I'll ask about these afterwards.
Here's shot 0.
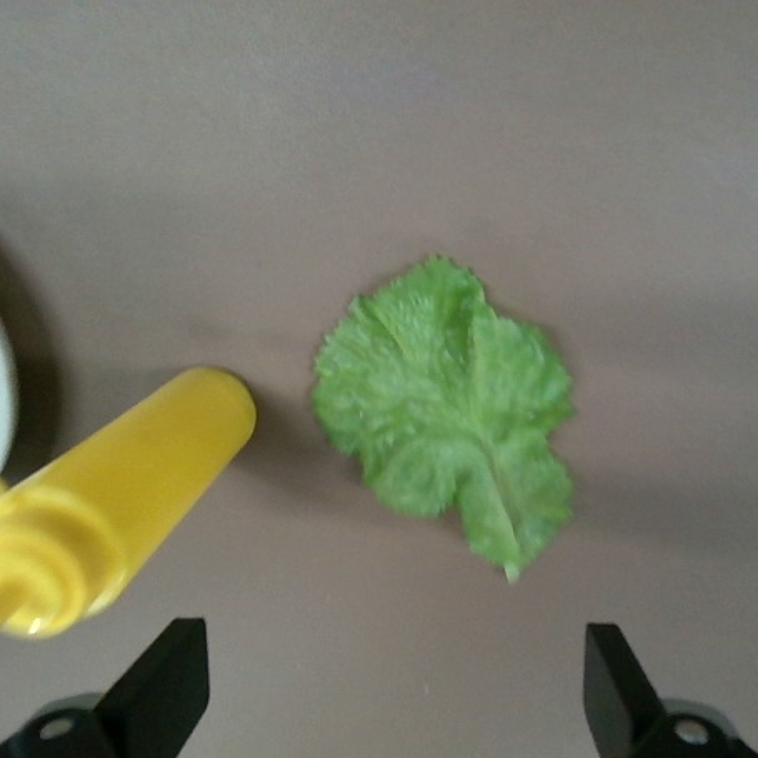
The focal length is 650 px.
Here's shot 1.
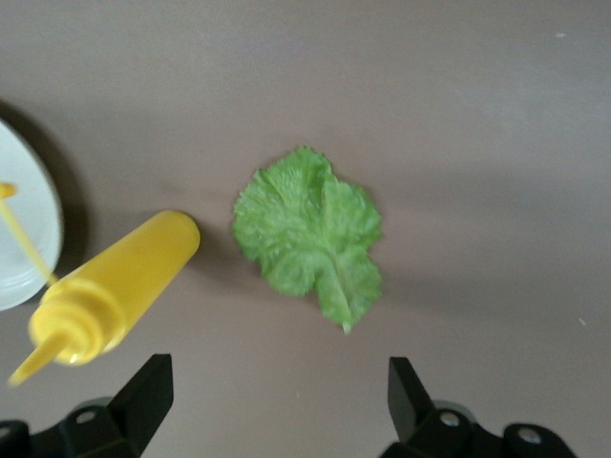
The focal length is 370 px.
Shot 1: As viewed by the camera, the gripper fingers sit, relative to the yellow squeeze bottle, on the right.
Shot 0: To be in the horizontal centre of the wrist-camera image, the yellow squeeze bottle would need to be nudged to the right.
